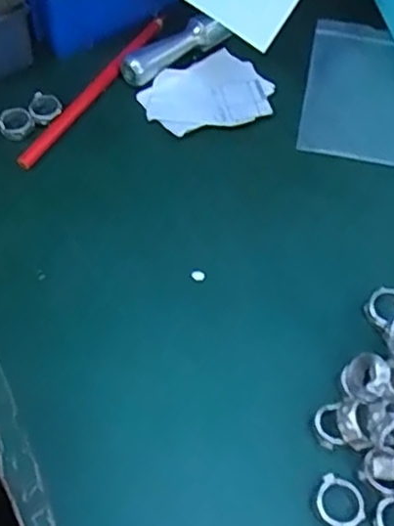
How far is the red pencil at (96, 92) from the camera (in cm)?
43.2
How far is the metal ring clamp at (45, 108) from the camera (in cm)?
42.8
